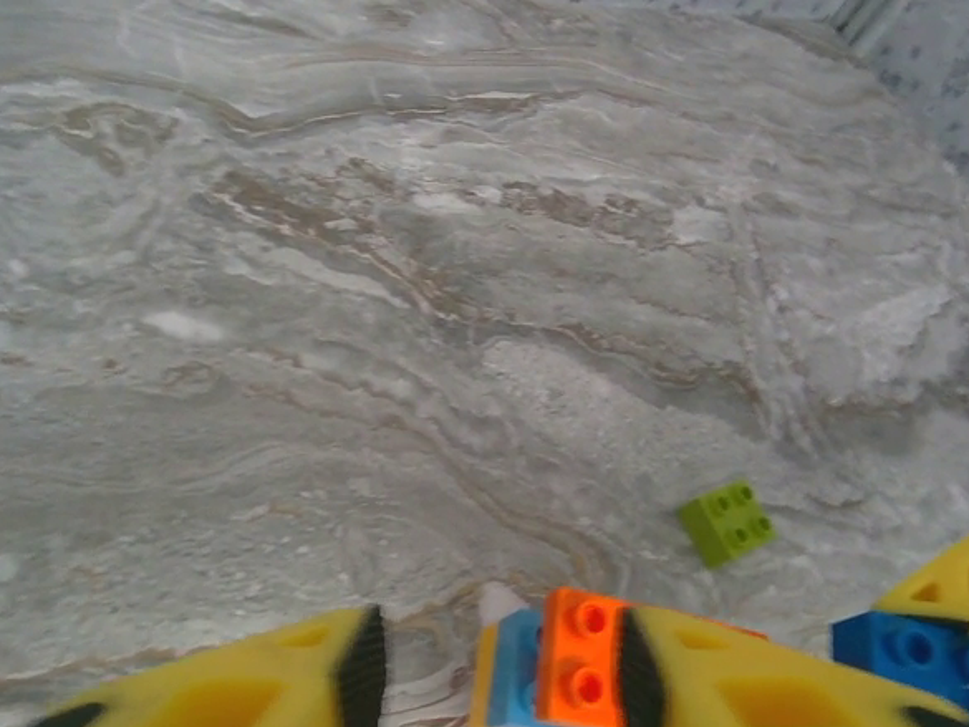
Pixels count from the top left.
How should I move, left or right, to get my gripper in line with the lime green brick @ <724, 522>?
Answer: right
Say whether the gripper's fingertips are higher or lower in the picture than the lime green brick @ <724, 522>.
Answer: lower
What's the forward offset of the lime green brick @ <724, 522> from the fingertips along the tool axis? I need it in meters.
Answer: 0.18
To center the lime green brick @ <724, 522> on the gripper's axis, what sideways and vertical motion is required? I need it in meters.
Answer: 0.10 right; 0.11 down
